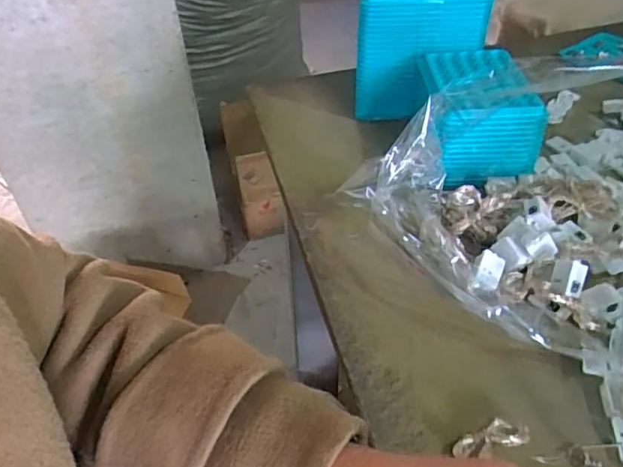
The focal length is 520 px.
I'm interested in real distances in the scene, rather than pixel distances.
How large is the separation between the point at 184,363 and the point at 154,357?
1.6cm

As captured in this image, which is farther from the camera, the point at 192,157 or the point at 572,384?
the point at 192,157

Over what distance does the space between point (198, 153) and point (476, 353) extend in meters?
0.901

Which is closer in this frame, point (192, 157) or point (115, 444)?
point (115, 444)

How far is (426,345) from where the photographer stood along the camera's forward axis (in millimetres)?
392

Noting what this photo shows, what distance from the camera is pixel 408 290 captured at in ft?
1.420

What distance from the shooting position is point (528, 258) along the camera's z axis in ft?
1.353

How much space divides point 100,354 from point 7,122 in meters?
0.931

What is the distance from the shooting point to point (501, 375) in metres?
0.371

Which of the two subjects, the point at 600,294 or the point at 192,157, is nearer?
the point at 600,294

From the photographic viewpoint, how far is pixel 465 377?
0.368 m

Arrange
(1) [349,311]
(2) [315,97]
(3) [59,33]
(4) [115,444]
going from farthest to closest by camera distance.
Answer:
(3) [59,33], (2) [315,97], (1) [349,311], (4) [115,444]

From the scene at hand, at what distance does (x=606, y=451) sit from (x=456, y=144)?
0.267 m

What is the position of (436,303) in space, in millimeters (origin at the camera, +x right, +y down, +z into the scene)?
(98, 56, 422)

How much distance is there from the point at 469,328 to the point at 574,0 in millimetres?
1489

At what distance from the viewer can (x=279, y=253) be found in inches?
57.07

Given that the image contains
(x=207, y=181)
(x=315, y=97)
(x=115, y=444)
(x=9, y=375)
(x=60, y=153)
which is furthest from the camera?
(x=207, y=181)

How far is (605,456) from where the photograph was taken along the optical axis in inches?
12.77

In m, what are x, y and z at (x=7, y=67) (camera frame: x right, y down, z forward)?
(-0.547, -0.299, 0.911)

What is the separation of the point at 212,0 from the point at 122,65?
45.3 cm

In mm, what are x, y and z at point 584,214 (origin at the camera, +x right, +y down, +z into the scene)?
(222, -14, 454)

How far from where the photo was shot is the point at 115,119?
1.040m

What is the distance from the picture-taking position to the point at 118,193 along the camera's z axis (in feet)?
3.917
